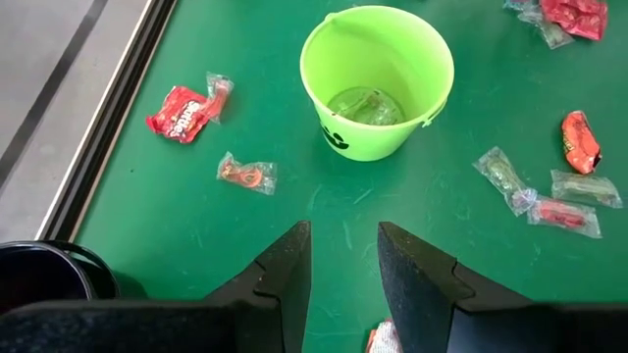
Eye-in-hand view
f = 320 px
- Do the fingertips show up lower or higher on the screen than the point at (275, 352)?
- The fingertips are higher in the picture.
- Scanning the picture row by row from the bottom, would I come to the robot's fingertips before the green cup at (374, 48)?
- Yes.
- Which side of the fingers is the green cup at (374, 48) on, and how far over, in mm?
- The sideways correction needed to align the end effector with the green cup at (374, 48) is 56 millimetres right.
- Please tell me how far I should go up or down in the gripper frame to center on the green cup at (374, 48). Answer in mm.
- The up/down move of the end effector in its own frame that lines it up with the green cup at (374, 48) is 73 millimetres up.
